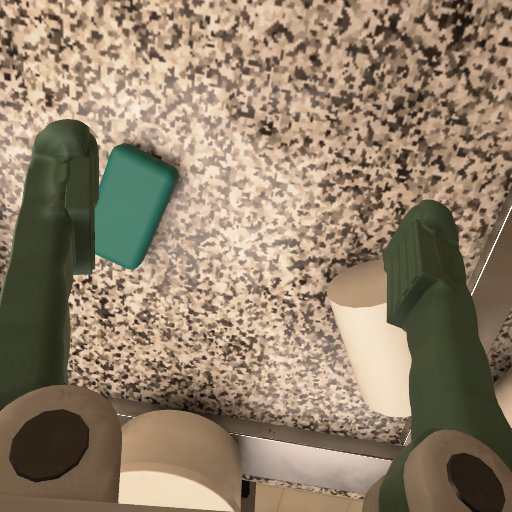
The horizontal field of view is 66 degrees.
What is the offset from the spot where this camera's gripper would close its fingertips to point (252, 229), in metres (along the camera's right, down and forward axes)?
(-0.003, -0.003, 0.200)

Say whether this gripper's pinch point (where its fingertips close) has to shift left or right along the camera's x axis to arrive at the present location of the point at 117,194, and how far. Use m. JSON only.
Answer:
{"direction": "left", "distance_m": 0.106}

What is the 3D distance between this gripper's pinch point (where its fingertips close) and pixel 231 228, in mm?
202

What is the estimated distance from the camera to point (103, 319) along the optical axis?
38.0 cm

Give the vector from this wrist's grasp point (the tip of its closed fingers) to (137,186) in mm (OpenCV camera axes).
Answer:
(-90, -33, 164)

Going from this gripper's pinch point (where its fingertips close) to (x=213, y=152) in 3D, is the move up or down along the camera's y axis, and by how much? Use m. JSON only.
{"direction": "up", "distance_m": 0.062}

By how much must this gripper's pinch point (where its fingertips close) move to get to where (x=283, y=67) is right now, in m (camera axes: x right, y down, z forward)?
(0.020, -0.116, 0.149)

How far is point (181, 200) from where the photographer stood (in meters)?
0.328

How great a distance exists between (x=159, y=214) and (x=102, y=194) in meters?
0.045

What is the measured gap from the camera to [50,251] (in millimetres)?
82

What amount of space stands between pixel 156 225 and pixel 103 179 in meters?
0.052

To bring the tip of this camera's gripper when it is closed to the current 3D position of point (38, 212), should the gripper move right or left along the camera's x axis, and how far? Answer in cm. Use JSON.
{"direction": "left", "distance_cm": 4.9}

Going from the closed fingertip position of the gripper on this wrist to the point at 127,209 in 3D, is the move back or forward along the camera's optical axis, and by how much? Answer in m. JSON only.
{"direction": "forward", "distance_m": 0.171}

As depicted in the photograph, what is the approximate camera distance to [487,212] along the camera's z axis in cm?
31.8

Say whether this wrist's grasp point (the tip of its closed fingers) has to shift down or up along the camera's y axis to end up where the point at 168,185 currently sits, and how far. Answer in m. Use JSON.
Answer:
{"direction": "up", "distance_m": 0.034}

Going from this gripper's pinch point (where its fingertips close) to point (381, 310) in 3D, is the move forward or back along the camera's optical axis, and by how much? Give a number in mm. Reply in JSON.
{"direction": "forward", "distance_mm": 147}

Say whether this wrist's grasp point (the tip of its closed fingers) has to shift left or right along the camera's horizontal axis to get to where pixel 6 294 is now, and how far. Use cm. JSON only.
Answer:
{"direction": "left", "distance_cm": 4.5}

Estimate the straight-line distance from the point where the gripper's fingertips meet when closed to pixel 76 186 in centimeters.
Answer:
5.8

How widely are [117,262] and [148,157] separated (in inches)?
3.58

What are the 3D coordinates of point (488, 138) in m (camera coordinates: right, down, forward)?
(0.174, -0.088, 0.295)
